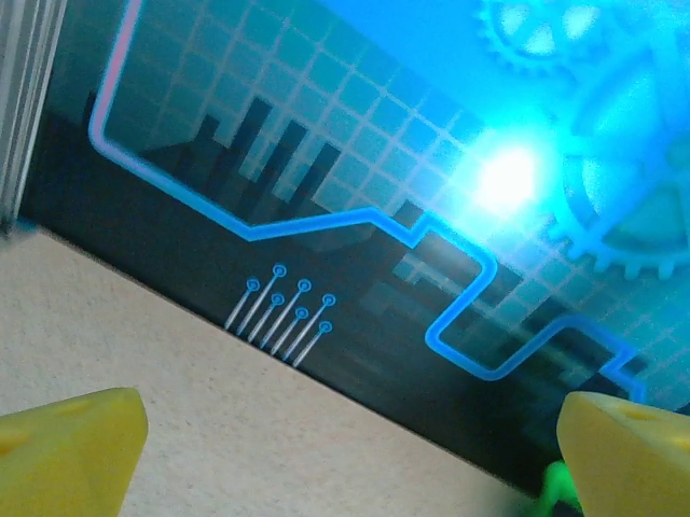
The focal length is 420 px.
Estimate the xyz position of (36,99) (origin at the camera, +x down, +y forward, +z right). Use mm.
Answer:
(-173, 452, -337)

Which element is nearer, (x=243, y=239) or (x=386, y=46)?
(x=386, y=46)

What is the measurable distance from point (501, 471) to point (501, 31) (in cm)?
62.1

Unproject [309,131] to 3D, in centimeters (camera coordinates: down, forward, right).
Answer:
(-13.4, 44.5, -3.7)

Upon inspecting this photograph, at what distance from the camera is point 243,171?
47.4cm

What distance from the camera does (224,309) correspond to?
0.566 meters

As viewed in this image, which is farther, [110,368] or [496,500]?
[496,500]

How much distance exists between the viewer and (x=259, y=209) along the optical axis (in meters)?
0.494

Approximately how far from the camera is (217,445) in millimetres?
441

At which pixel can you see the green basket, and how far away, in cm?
(550,490), 56.8 cm

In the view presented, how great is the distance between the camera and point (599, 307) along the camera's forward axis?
0.506m

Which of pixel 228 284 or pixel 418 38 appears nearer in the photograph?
pixel 418 38

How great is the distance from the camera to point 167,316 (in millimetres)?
529

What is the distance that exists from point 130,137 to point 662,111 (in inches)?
21.65

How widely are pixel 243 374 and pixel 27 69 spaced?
407mm

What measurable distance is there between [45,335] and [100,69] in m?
0.283

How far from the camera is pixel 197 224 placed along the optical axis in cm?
51.2

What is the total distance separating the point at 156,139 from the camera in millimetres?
467
